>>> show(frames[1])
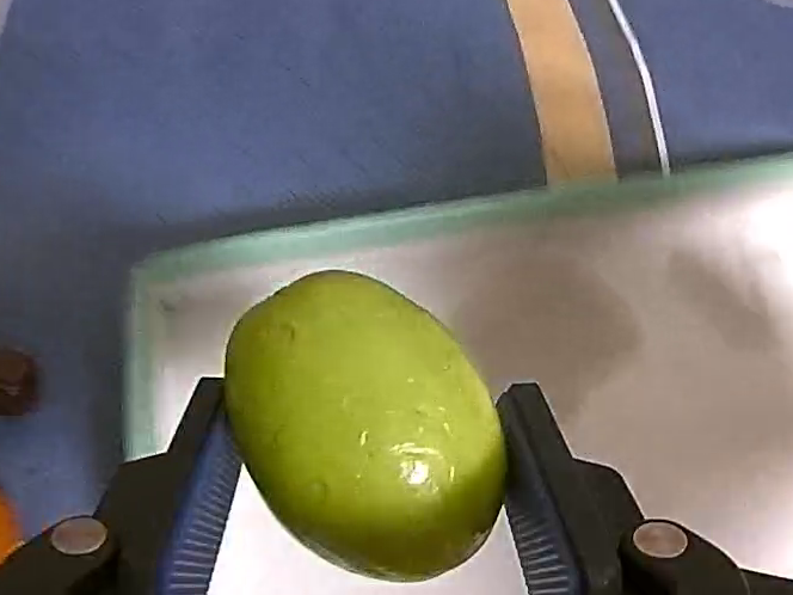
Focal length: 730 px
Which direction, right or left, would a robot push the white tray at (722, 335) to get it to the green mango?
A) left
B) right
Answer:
A) left
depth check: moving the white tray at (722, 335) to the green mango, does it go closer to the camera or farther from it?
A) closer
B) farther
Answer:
A) closer
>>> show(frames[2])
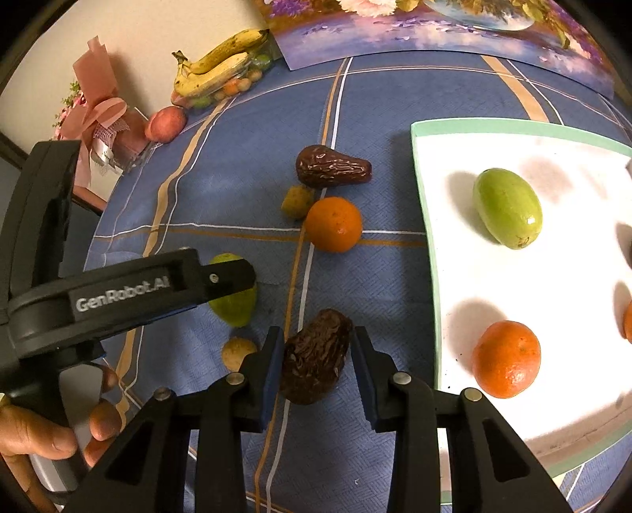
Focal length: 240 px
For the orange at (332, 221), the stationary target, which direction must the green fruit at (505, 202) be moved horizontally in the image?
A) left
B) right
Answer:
A) left
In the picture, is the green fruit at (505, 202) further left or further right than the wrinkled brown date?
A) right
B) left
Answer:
A) right
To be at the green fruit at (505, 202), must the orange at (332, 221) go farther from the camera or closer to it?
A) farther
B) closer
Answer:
B) closer
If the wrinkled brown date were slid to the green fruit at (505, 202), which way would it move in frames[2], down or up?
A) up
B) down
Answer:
A) up
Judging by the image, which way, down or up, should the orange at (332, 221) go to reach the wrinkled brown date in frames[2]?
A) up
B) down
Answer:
B) down
